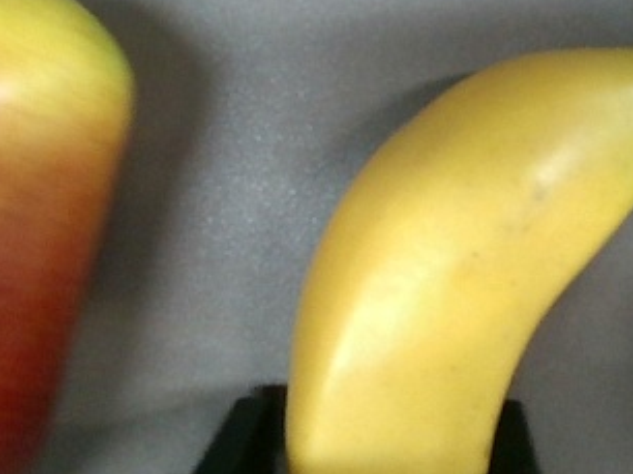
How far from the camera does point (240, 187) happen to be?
0.157 m

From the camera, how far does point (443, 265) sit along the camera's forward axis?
114mm

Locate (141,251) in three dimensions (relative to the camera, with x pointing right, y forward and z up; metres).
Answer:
(-0.034, 0.163, -0.003)

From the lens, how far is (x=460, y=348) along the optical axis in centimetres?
11.6

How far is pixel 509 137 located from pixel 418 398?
0.040 metres

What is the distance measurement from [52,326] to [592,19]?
105mm

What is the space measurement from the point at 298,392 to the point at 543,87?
0.195 feet

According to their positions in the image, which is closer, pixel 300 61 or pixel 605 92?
pixel 605 92

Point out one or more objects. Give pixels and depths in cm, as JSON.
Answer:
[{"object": "banana", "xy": [483, 263], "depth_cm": 11.4}]

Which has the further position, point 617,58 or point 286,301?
point 286,301

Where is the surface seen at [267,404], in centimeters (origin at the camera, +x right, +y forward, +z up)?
(-0.9, 16.3, -3.2)

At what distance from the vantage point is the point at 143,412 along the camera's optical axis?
0.554 feet

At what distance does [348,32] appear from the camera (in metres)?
0.149

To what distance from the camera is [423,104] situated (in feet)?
0.485

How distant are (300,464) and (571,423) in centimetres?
5.7

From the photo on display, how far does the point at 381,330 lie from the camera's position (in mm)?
116

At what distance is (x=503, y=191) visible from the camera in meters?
0.114

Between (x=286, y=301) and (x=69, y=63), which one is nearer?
(x=69, y=63)
